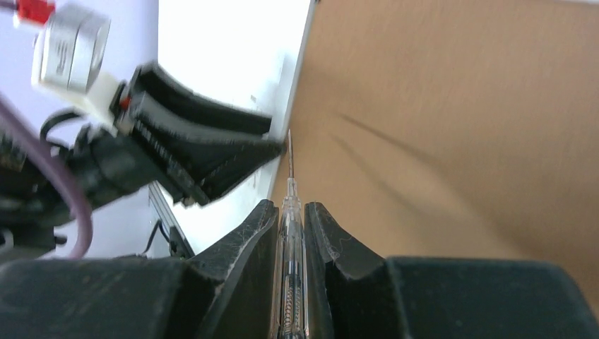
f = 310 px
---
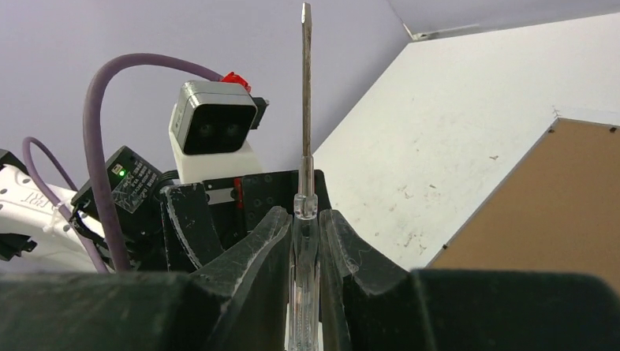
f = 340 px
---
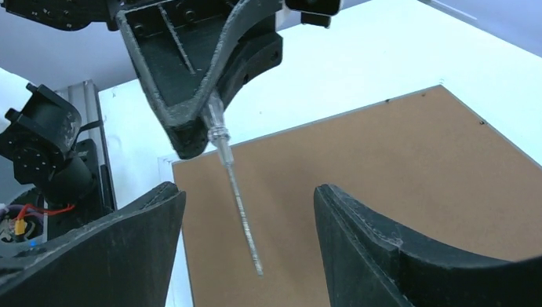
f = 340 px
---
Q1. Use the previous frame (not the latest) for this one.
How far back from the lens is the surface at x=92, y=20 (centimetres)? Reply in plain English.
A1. About 64.9 cm from the camera.

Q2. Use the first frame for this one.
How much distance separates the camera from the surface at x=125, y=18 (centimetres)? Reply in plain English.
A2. That's 59.5 cm.

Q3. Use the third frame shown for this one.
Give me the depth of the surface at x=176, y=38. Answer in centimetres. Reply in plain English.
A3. Depth: 17.7 cm.

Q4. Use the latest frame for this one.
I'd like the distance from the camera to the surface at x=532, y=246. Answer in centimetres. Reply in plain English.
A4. Around 34.6 cm.

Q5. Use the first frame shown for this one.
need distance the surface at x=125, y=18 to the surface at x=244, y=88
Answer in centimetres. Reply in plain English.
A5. Straight line: 41.6 cm.

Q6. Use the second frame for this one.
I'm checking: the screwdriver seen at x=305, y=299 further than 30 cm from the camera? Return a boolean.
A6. False

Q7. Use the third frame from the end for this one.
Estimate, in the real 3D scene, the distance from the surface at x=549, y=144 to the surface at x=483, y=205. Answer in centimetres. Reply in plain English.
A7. It comes to 3.9 cm.

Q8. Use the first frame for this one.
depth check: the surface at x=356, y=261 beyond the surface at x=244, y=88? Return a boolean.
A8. False

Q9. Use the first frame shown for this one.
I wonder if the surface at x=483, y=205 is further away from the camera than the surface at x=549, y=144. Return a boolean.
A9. True

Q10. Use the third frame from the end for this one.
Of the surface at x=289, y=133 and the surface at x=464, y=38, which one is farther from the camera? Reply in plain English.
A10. The surface at x=289, y=133, I'd say.

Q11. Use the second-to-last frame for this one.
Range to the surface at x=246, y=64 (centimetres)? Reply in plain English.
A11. Looks like 78.0 cm.

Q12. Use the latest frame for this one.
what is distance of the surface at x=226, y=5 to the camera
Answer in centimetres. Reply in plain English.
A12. 19.4 cm or so.

